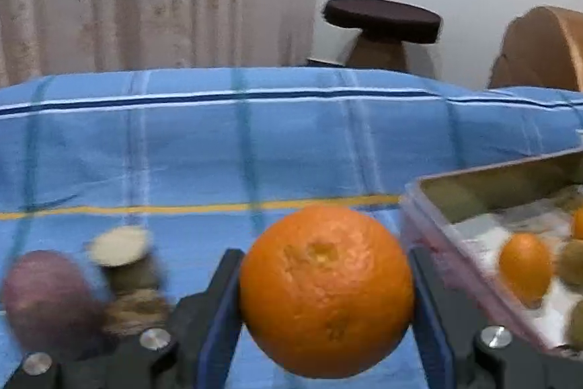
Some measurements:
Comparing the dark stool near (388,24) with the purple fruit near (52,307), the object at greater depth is the dark stool.
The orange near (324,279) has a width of 4.3 cm.
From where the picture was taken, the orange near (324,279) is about 9.0 cm away.
